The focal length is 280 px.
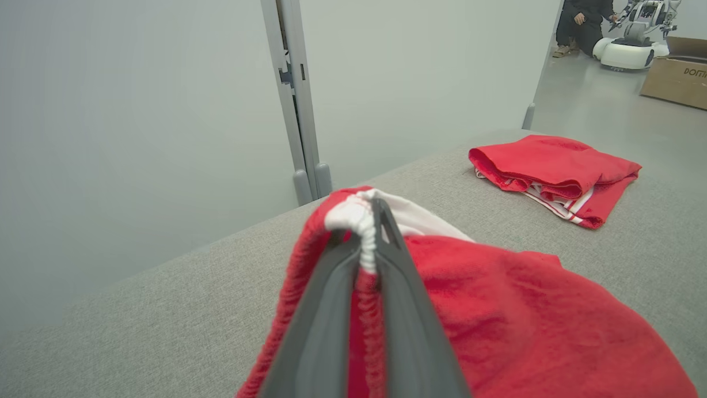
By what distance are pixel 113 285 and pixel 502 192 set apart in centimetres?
52.5

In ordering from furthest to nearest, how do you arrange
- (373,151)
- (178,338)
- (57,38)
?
(373,151)
(57,38)
(178,338)

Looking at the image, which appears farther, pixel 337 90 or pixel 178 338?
pixel 337 90

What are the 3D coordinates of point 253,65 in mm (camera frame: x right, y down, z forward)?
(-211, -282, 585)

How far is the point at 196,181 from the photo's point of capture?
633mm

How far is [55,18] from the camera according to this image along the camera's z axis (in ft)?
1.306

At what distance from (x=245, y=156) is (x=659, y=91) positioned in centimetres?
296.3

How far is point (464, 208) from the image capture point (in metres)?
0.384

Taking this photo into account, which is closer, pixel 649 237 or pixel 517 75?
pixel 649 237

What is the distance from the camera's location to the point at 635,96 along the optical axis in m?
2.132

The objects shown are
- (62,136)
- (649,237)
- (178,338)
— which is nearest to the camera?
(178,338)

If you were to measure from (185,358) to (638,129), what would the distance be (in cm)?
250.2

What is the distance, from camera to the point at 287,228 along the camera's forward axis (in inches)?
15.15

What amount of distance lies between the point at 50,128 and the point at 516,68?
131.9 centimetres

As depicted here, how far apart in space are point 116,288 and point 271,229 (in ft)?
0.620

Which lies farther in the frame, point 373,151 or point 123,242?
point 373,151

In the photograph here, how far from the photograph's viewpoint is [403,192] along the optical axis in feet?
1.397

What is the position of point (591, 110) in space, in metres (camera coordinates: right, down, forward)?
(1.742, -0.645, 1.965)

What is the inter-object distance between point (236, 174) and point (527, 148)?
2.008ft

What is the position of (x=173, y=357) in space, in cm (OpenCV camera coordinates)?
(-15.7, 13.8, 24.3)

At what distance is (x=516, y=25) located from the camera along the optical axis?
3.005ft

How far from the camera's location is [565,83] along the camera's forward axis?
99.86 inches

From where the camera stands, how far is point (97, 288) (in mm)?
614
